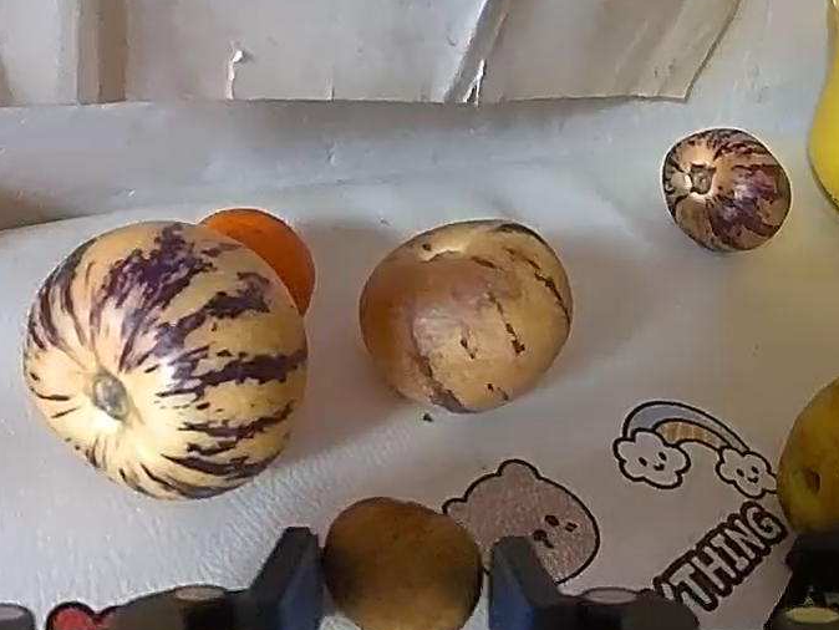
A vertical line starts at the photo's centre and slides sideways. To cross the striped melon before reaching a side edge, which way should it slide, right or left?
left
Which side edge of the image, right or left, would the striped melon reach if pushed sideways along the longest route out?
right
